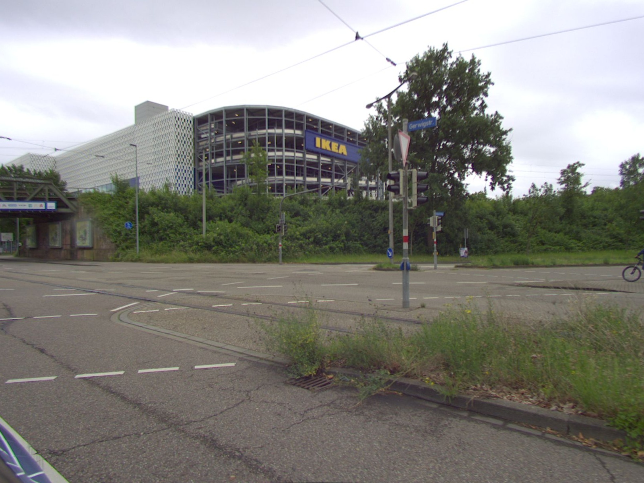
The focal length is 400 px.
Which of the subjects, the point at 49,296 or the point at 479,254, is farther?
the point at 479,254

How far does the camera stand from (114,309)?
388 inches

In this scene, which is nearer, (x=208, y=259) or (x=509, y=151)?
(x=208, y=259)

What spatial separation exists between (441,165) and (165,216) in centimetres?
2688

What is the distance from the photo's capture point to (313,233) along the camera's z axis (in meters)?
39.0

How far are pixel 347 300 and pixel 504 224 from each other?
4430 cm

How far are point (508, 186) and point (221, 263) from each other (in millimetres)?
30861

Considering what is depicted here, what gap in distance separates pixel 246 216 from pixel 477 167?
23201mm

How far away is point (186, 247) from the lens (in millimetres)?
35412

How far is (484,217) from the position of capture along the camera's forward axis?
5055 centimetres

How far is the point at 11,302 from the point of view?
1097 centimetres

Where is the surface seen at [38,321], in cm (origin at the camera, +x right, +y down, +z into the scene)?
(-577, 159, 814)

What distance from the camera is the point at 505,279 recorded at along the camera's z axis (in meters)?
18.4

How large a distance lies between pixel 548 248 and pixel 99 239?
48.4m

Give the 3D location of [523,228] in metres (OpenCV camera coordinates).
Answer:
(25.43, -1.56, 50.79)

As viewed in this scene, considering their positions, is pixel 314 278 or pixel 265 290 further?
pixel 314 278

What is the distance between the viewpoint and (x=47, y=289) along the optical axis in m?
14.7

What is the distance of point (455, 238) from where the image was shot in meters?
39.3

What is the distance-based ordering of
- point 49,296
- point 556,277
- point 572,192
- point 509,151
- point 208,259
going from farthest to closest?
point 572,192 > point 509,151 > point 208,259 > point 556,277 > point 49,296

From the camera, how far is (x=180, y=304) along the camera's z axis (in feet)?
34.0

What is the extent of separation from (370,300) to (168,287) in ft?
25.8

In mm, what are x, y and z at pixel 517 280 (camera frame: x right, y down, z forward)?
(8851, 1725, 18226)

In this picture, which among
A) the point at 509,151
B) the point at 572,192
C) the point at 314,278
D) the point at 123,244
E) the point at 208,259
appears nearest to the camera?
the point at 314,278
